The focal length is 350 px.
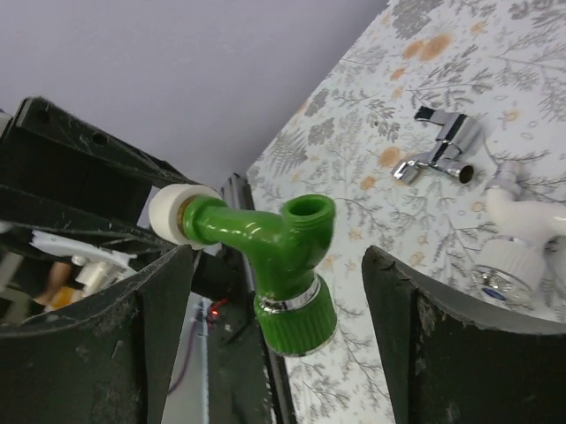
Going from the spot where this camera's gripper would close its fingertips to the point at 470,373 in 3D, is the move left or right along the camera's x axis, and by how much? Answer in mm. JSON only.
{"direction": "right", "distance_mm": 38}

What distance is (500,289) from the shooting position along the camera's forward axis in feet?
0.717

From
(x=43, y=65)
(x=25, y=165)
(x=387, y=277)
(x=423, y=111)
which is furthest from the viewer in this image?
(x=43, y=65)

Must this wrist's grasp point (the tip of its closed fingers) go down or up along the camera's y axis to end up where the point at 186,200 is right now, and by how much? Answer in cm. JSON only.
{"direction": "up", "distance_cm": 2.4}

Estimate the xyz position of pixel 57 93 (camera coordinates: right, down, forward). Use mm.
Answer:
(-413, -222, 634)

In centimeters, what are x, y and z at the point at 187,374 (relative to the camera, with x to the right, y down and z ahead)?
(-14.4, 24.8, 52.6)

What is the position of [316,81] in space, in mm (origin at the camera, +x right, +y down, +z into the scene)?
(71, -270, 709)

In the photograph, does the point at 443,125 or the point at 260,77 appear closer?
the point at 443,125

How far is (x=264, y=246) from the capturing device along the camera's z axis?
0.139 meters

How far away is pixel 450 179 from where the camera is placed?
1.057 feet

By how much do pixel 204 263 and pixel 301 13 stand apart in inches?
19.05

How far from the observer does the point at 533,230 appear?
0.736 feet

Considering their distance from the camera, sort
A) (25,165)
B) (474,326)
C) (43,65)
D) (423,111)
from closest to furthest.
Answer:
(474,326) < (25,165) < (423,111) < (43,65)

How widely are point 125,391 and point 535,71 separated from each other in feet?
1.259

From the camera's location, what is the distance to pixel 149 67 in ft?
2.093

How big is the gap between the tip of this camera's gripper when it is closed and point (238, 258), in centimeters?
41.9

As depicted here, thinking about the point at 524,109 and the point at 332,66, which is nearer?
the point at 524,109

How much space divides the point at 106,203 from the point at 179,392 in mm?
384

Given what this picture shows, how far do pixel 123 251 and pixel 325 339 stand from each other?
0.575 feet

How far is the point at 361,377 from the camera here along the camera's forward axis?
299mm

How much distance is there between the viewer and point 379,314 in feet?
0.403

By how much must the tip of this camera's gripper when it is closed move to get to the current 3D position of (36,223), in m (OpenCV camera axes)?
(-0.147, -0.012, 0.059)

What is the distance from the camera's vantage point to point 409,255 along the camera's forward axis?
1.046 feet

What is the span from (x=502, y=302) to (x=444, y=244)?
6.9cm

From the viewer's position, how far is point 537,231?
223 mm

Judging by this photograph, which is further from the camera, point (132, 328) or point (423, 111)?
point (423, 111)

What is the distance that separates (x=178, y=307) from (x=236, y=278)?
16.02 inches
